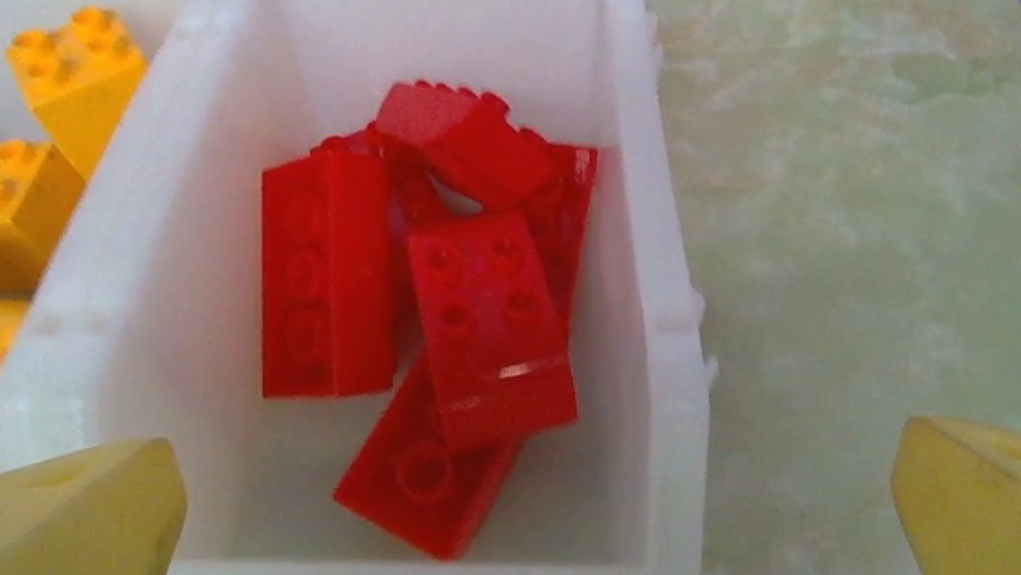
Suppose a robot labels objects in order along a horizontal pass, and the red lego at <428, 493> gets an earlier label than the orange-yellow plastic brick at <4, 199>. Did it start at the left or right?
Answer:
right
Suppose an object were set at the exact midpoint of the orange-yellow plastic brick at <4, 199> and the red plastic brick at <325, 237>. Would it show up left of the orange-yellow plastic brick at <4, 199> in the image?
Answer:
no
